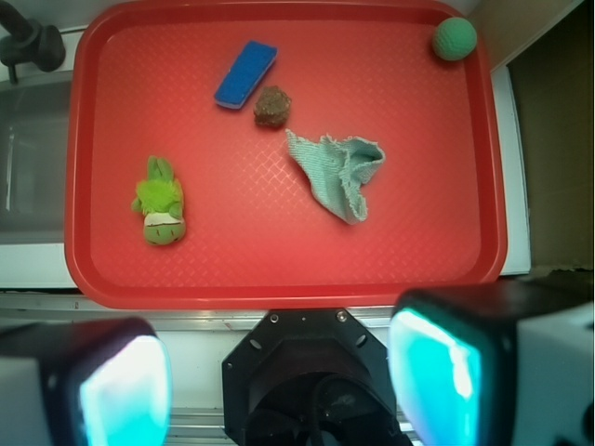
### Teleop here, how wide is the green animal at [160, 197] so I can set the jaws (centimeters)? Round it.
4

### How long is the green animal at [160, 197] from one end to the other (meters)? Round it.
0.08

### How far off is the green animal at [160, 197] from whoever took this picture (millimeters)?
254

